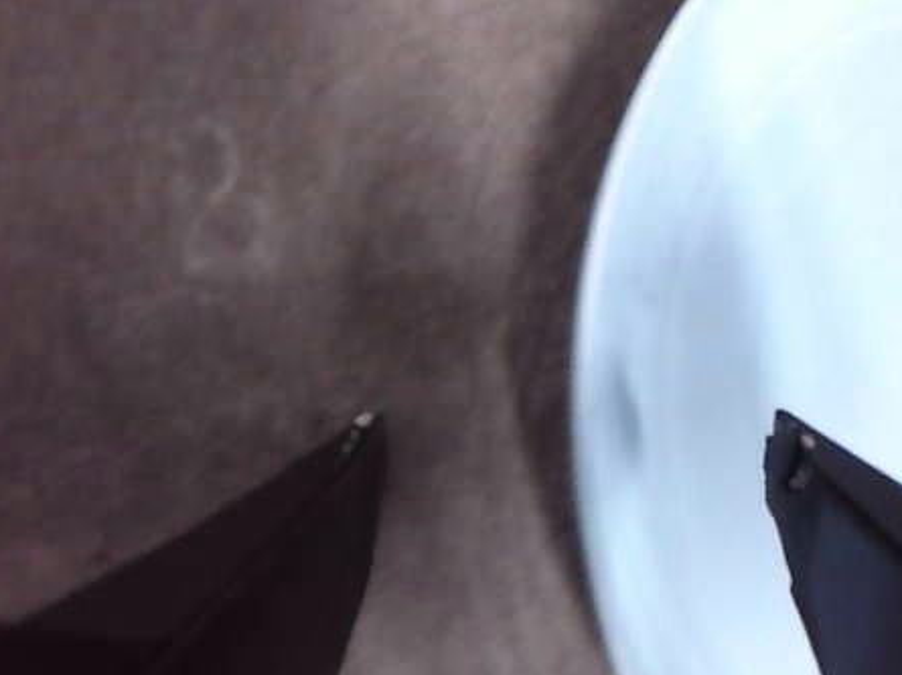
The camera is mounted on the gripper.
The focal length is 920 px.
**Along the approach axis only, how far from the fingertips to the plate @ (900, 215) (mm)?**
49

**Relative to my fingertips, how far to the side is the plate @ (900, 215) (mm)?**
60 to the right

